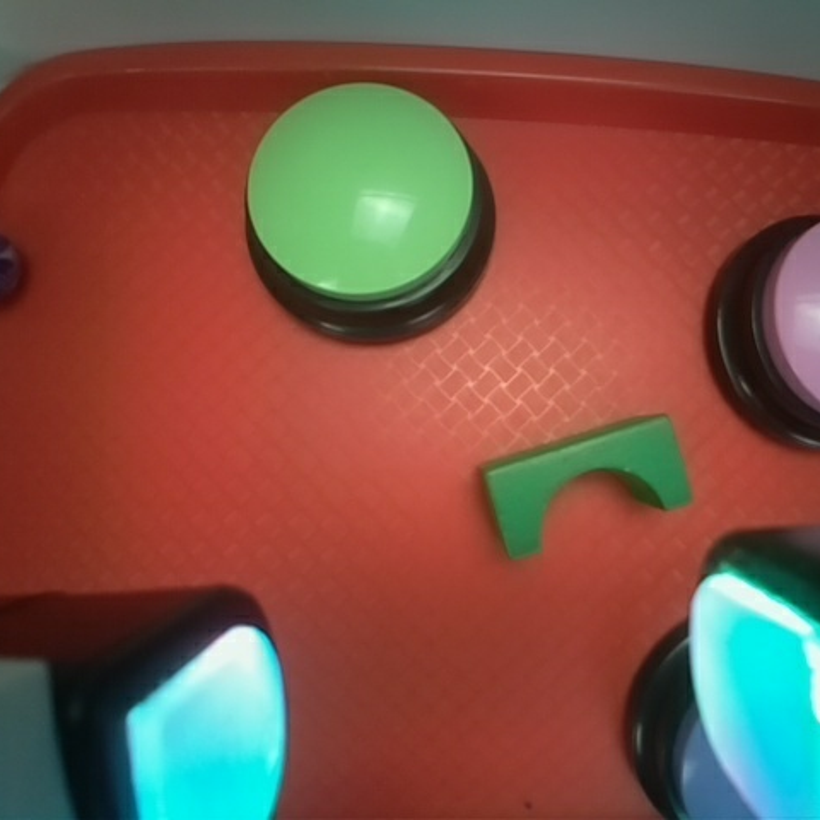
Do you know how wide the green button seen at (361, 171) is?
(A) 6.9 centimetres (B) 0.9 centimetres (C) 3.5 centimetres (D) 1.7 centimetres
A
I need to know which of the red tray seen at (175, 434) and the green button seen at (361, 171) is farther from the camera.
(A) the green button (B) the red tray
B
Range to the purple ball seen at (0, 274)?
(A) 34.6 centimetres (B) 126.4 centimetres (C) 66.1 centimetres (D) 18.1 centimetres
D
